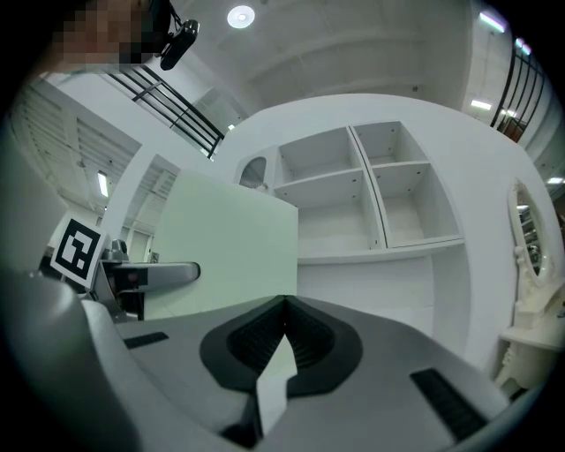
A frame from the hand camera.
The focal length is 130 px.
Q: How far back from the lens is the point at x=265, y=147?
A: About 48.1 in.
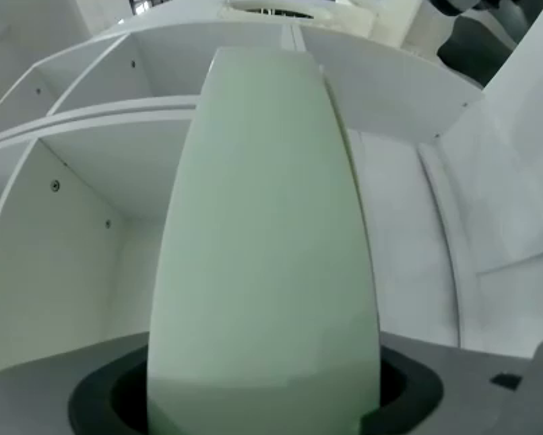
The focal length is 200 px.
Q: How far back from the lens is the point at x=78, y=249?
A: About 8.8 in.
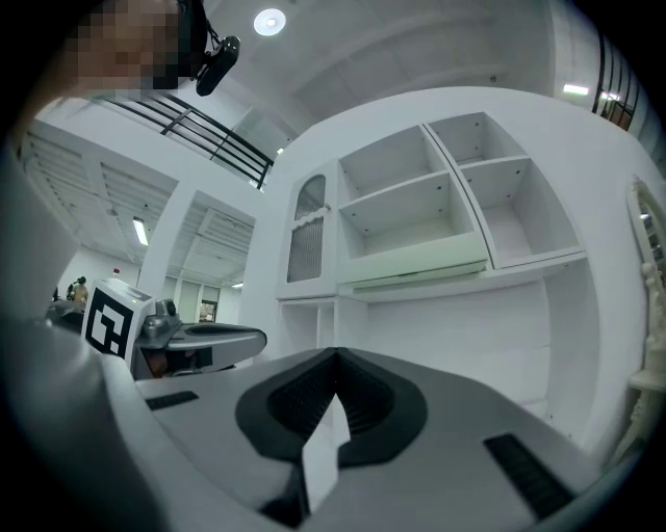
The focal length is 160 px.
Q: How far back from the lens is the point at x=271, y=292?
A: About 42.4 in.
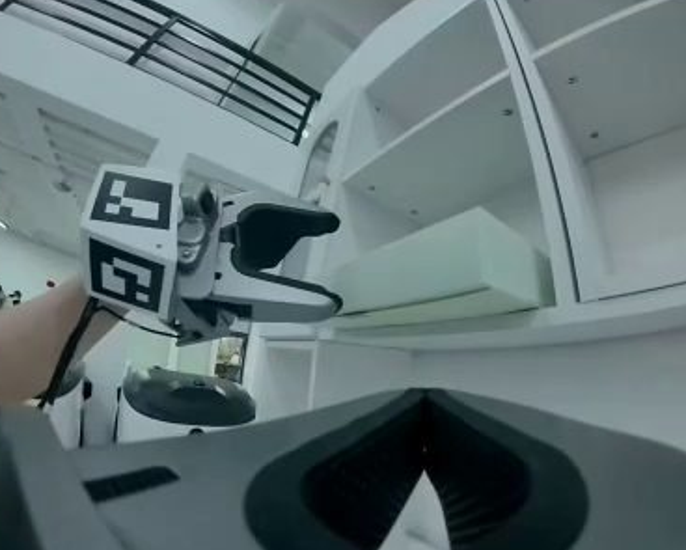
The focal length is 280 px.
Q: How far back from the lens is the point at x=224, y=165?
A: About 72.8 in.
